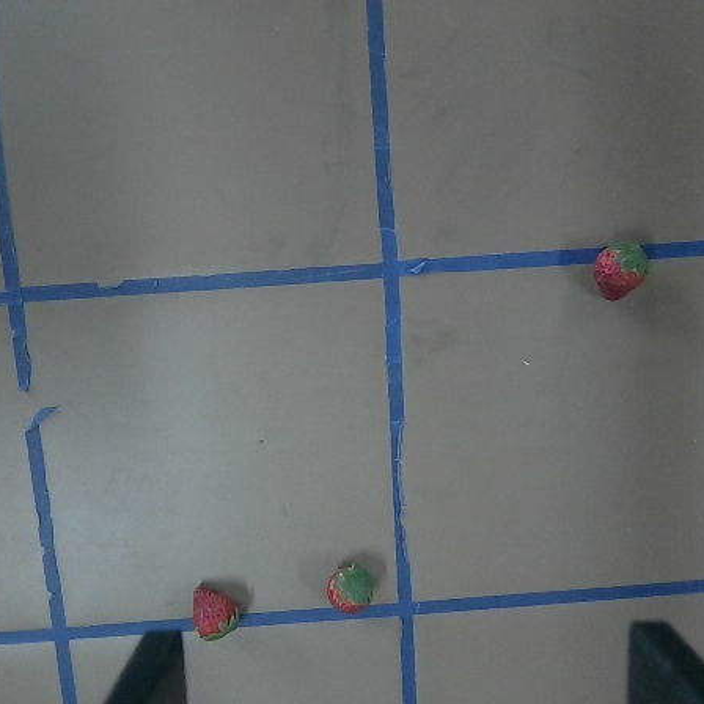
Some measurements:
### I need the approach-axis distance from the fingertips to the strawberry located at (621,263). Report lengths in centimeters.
30.2 cm

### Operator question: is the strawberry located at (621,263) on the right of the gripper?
yes

